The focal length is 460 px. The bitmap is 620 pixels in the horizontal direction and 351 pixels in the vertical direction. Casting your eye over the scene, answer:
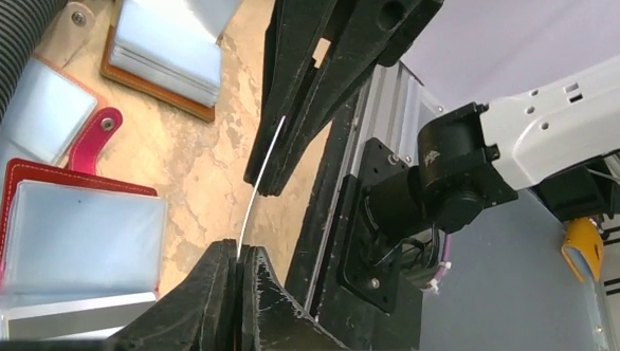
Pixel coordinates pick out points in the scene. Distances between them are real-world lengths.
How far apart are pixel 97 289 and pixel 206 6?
0.267 meters

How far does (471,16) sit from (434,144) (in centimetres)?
29.3

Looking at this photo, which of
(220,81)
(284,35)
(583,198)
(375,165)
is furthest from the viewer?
(583,198)

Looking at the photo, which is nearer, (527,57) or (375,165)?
(375,165)

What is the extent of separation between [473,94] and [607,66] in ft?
1.218

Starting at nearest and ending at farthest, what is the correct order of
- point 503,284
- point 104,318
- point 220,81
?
point 104,318
point 220,81
point 503,284

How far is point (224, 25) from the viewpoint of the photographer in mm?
426

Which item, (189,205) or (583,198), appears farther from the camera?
(583,198)

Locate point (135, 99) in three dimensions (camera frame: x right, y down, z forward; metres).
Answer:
(-0.141, -0.061, 0.355)

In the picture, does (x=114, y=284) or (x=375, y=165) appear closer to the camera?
(x=114, y=284)

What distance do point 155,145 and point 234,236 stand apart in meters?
0.097

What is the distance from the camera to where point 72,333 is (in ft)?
0.787

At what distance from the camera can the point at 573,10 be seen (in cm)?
58.8

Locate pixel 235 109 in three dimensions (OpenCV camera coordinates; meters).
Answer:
(-0.072, -0.063, 0.429)

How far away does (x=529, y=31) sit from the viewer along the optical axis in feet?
2.031

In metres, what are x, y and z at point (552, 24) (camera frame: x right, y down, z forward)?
(0.304, -0.190, 0.607)

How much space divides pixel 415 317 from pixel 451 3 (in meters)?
0.403

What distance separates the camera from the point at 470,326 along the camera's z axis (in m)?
0.530

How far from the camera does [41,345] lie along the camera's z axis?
3.1cm

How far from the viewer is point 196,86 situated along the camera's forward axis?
0.380m

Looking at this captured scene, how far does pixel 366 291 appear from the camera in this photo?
432 mm

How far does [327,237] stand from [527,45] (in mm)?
403

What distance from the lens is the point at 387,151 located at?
0.557 meters
